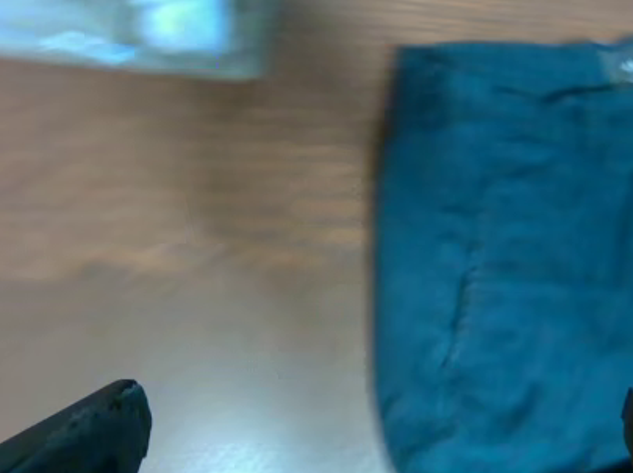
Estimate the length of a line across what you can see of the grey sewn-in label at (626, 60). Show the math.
Real size ≈ 2.8 cm
Opposite edges: (623, 45), (632, 83)
Size in pixels = √((632 − 623)² + (83 − 45)²) = 39 px
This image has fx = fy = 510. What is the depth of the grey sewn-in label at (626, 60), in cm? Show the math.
Distance = focal length × real size ÷ size in pixels = 510 × 2.8 ÷ 39 = 36.6 cm
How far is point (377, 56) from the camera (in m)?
0.317
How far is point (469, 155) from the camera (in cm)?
31.6
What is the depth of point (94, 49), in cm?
26.2
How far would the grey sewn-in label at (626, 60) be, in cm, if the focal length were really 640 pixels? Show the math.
Distance = focal length × real size ÷ size in pixels = 640 × 2.8 ÷ 39 = 45.9 cm
